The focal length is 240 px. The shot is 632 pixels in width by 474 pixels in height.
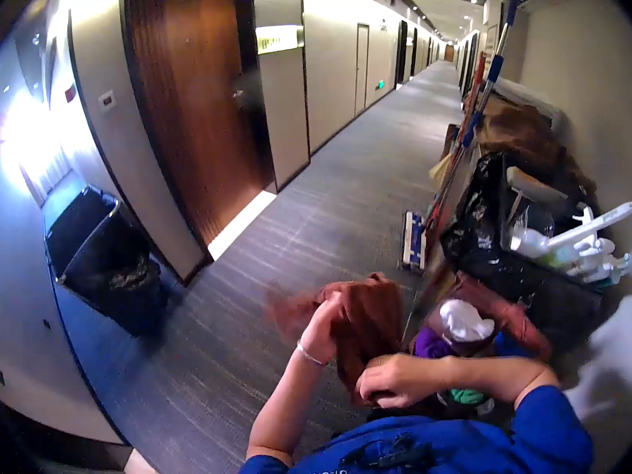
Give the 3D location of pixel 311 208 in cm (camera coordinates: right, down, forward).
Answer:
(-4.0, -23.1, 198.8)

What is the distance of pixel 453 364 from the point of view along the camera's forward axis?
0.266 m

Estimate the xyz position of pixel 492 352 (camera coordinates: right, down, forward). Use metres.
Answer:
(0.432, 0.289, 0.433)

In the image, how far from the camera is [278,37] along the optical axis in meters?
1.364

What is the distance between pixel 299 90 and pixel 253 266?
1523 mm

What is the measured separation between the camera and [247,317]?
1393mm

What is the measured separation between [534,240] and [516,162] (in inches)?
8.37

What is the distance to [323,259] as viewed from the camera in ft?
5.450

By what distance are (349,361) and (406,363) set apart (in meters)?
0.092

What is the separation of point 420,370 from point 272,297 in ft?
4.207

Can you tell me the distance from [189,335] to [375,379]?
1428mm

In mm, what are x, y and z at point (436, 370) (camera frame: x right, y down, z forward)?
(161, 182, 262)

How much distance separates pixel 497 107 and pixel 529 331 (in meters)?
0.702

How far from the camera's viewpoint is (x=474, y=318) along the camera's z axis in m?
0.466

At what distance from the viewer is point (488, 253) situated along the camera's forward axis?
0.398 meters

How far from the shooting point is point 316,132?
7.758 feet

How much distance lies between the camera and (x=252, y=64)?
4.546ft

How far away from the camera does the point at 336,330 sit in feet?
1.162
